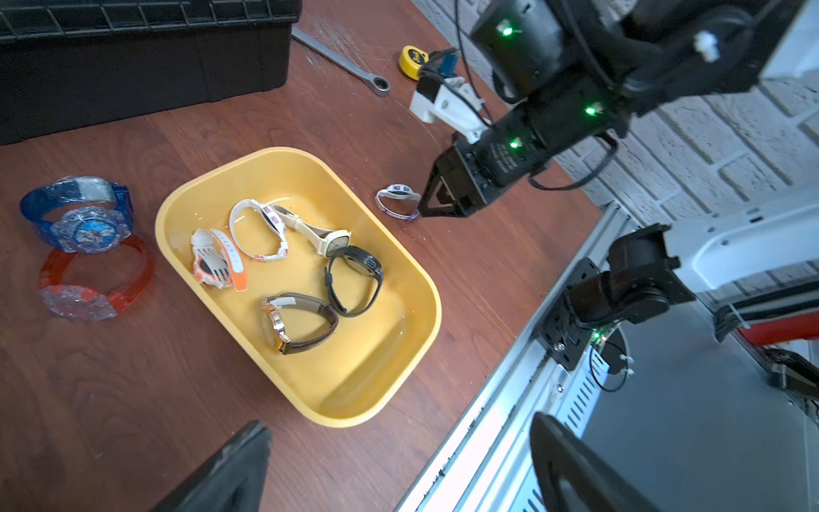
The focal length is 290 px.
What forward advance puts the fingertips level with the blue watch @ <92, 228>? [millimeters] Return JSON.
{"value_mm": 151}

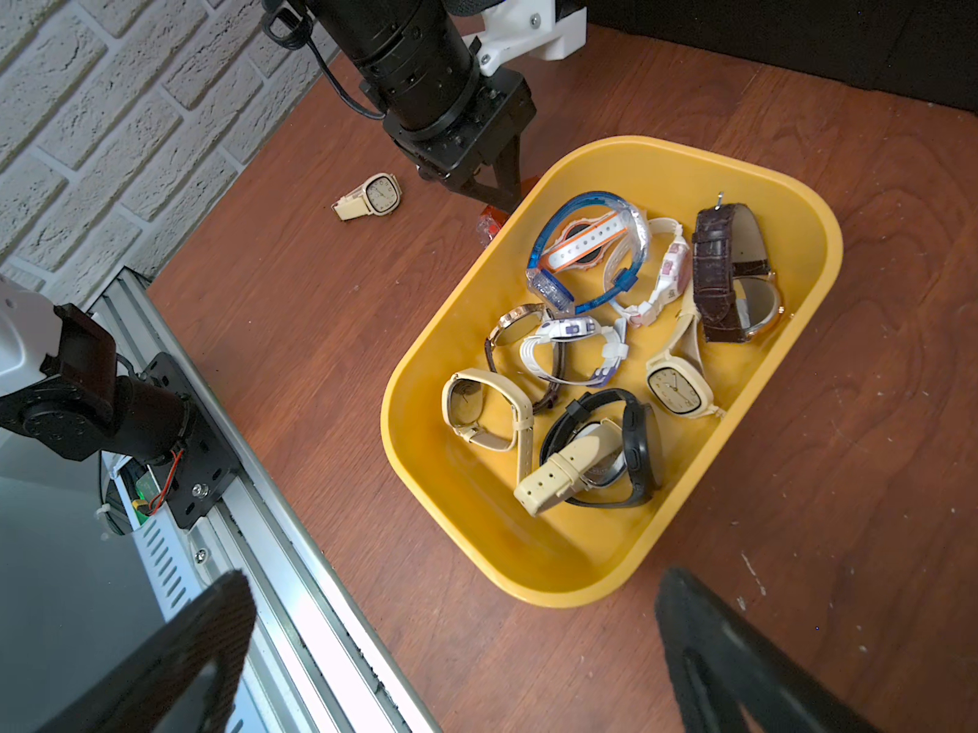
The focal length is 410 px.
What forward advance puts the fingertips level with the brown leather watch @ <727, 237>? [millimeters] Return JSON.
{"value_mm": 154}

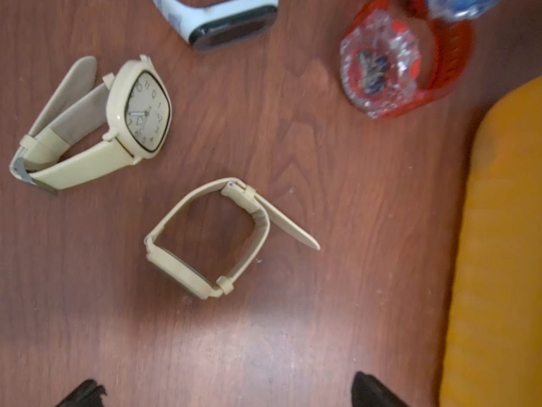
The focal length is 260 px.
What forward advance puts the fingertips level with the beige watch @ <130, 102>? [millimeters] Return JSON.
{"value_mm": 56}

